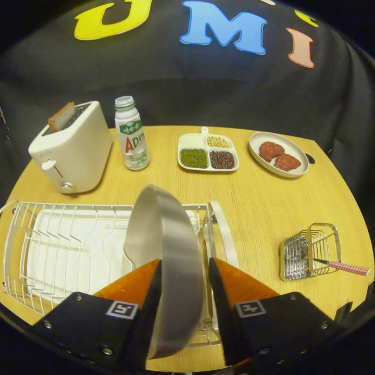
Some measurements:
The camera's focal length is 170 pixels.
Which is further off, the surface at (x=305, y=178) or the desk at (x=263, y=208)?
Out of the surface at (x=305, y=178) and the desk at (x=263, y=208), the one further from the camera is the surface at (x=305, y=178).
What's the z-distance of the toaster at (x=72, y=148) from the camera (cm)? Round it.
Seen from the camera, the toaster at (x=72, y=148) lies at a depth of 24 centimeters.
Where along the depth axis is the bottle at (x=131, y=135), counting from the camera (cm)? Round it.
The bottle at (x=131, y=135) has a depth from the camera of 31 centimeters.
distance from camera to the surface at (x=279, y=99) (cm)? Round it.
The camera is separated from the surface at (x=279, y=99) by 56 centimeters.
Compute the norm of the vector from the toaster at (x=72, y=148) to the dish rack at (x=59, y=250). [cm] Round it.
The 3D distance between the toaster at (x=72, y=148) and the dish rack at (x=59, y=250) comes to 22 centimeters.
Find the depth of the dish rack at (x=59, y=250). [cm] Round it.
Measured from the camera, the dish rack at (x=59, y=250) is 24 centimeters away.
camera to the surface at (x=135, y=192) distance pls
[cm] Round it.
The surface at (x=135, y=192) is at a depth of 35 centimeters.
What depth does the camera see the surface at (x=282, y=263) at (cm)? Round it.
From where the picture was taken, the surface at (x=282, y=263) is about 25 centimeters away.
